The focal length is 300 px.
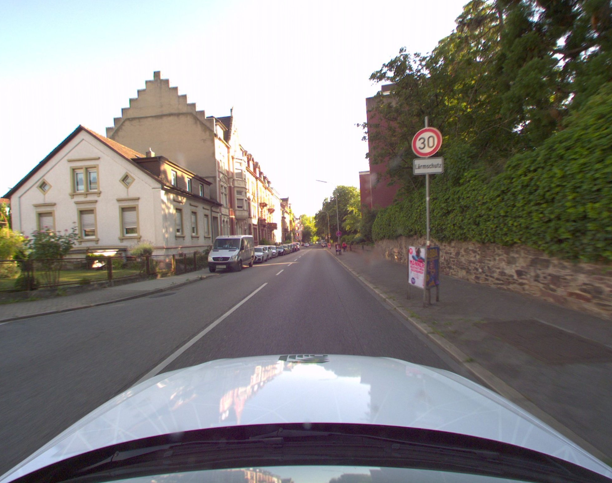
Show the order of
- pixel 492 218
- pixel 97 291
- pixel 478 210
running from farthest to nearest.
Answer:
1. pixel 97 291
2. pixel 478 210
3. pixel 492 218

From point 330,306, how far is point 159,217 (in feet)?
55.5

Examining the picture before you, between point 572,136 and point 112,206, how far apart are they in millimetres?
23349

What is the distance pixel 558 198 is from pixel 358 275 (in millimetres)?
8485

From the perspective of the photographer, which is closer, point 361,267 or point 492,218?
point 492,218

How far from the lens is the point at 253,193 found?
49.8 metres

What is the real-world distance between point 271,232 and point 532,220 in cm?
6086

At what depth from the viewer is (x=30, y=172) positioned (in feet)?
66.3

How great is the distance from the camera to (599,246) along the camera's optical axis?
15.2 feet

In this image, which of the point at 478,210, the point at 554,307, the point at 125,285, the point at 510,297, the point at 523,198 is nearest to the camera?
the point at 554,307

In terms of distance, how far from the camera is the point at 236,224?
126 feet

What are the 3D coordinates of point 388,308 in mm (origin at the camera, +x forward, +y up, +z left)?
(6975, -1515, -1881)

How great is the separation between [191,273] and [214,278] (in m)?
4.10

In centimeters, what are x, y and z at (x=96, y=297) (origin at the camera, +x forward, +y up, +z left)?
(978, -183, 695)

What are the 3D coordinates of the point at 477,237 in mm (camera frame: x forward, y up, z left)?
(8106, 101, -4544)

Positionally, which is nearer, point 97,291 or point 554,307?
point 554,307

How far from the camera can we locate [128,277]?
45.4 ft

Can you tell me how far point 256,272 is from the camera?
17.2m

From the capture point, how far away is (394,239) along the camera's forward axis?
18.2 meters

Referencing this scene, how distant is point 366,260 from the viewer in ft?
68.4

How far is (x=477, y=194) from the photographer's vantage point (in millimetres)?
7866

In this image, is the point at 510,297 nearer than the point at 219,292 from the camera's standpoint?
Yes

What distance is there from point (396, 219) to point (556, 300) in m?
10.8
